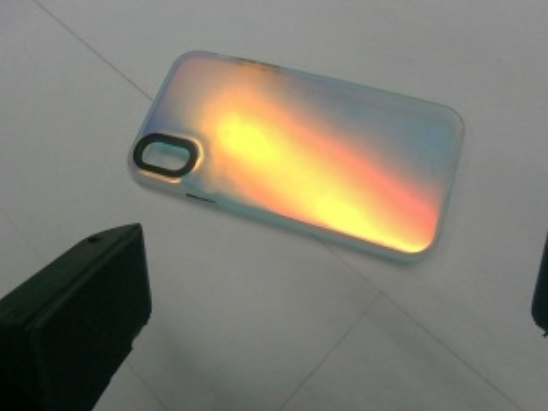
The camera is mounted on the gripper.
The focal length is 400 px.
object length the phone case (cm): 14.5
